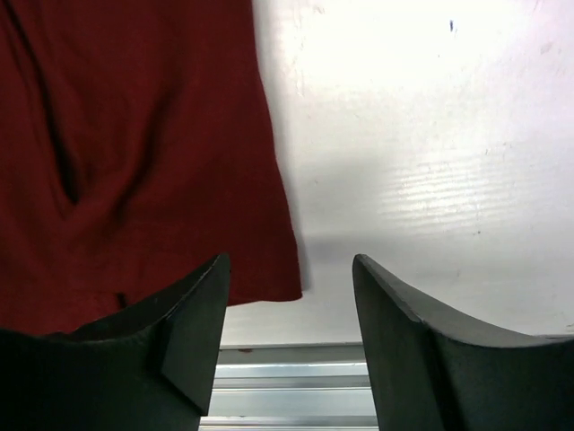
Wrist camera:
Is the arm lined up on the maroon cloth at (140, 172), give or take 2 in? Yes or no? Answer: no
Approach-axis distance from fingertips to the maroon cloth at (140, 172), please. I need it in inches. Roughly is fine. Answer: 2 in
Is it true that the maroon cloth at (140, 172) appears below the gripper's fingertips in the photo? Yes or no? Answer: no
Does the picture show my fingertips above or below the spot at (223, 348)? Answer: above
